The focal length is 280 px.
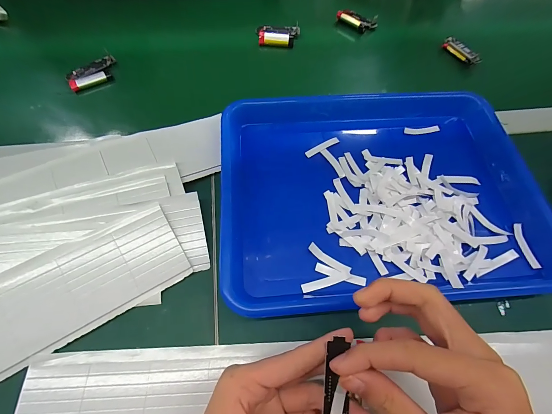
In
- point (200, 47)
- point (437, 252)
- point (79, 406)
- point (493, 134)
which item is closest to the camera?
point (79, 406)

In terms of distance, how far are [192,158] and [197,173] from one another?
19mm

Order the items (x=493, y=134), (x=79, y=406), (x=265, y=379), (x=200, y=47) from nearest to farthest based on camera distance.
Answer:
(x=265, y=379) < (x=79, y=406) < (x=493, y=134) < (x=200, y=47)

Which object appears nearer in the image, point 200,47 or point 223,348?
point 223,348

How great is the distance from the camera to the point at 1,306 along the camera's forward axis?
237 mm

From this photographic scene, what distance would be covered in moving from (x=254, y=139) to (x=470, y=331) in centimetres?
27.1

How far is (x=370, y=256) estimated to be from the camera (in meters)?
0.285

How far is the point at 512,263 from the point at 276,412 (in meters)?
0.268

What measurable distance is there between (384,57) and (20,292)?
3.112 feet

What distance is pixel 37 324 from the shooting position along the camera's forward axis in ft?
0.788

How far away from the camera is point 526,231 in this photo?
0.296 metres

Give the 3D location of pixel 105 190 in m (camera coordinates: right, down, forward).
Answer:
(-0.171, -0.016, 0.286)

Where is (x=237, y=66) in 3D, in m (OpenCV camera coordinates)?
(-0.139, -0.509, 1.032)

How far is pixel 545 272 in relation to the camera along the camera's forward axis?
10.96 inches

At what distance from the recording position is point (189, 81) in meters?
1.016

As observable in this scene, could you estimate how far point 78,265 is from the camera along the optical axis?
0.254 m

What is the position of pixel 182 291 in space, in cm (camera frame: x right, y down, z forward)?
(-8.8, 7.9, 26.7)

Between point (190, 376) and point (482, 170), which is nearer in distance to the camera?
point (190, 376)

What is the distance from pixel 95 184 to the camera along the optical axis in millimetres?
288

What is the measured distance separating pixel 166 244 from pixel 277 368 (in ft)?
0.500

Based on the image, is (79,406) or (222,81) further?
(222,81)

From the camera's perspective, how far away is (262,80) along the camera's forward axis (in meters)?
1.063

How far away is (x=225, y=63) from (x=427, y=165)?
90.2 centimetres
